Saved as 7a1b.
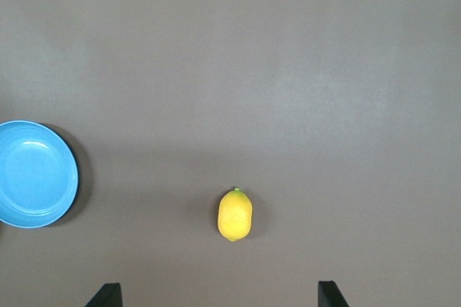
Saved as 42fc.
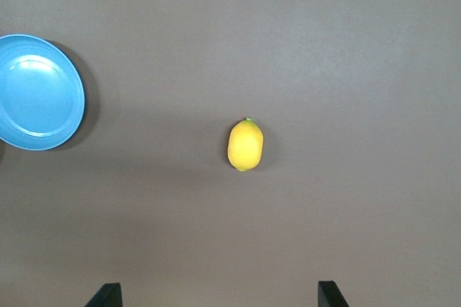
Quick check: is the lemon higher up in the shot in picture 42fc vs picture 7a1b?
Yes
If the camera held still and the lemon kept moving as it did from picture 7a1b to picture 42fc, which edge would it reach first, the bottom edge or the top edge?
The top edge
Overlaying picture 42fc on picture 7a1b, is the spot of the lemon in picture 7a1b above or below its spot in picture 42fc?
Below
